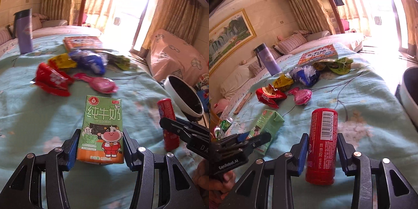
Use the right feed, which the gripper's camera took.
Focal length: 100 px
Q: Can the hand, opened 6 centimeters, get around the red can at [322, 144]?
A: yes
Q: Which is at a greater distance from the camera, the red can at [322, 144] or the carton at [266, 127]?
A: the carton
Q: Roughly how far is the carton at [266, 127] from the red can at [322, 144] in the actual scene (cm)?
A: about 11.3 centimeters
